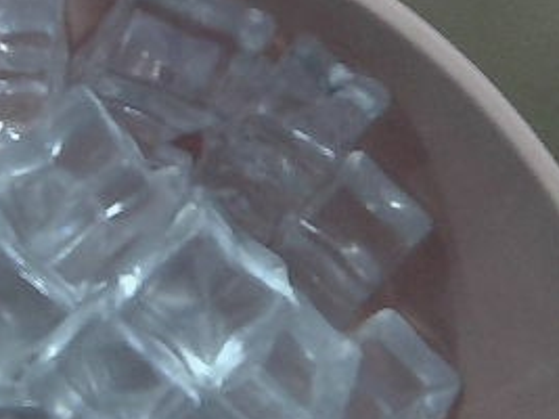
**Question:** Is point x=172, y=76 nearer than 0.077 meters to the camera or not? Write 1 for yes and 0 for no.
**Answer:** 0

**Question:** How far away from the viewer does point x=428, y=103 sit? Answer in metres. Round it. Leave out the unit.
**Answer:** 0.15

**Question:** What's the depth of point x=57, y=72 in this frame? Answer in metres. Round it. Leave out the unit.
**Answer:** 0.17

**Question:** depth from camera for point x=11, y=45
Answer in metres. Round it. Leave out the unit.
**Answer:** 0.17

